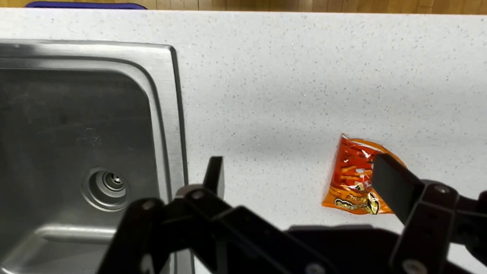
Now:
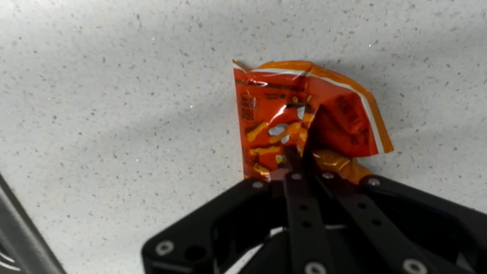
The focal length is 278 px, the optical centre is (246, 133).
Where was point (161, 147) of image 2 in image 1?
[282, 161]
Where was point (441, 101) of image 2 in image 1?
[420, 173]
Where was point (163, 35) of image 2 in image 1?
[307, 113]
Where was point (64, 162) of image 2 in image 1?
[226, 156]
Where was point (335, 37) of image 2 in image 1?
[383, 134]
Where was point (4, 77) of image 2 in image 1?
[219, 109]
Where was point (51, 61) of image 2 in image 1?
[248, 109]
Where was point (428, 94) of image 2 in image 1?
[415, 168]
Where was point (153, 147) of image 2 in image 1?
[277, 160]
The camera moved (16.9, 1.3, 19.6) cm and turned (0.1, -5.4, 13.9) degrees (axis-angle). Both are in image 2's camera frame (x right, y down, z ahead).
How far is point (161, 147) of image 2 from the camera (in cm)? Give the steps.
Match in image 1: (282, 161)
Lens distortion: small
With the camera's turn undone = (282, 161) rotated by (-0.1, 5.4, -13.9) degrees = (315, 149)
Parallax in x = 315 − 161 = 154 px
Pixels from centre = 315 − 246 = 69 px
Depth = (focal length × move right − pixels from centre × move ahead) ÷ parallax = (278 × 16.9 − 69 × 19.6) ÷ 154 = (4698.2 − 1352.4) ÷ 154 = 3345.8 ÷ 154 = 21.7 cm
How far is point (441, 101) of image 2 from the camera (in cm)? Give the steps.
Match in image 1: (420, 173)
Lens distortion: small
With the camera's turn undone = (420, 173) rotated by (-0.1, 5.4, -13.9) degrees = (464, 127)
Parallax in y = 127 − 101 = 26 px
Pixels from centre = 127 − 133 = -6 px
Depth = (focal length × move down − pixels from centre × move ahead) ÷ parallax = (278 × 1.3 − (-6) × 19.6) ÷ 26 = (361.4 − (-117.6)) ÷ 26 = 479 ÷ 26 = 18.4 cm
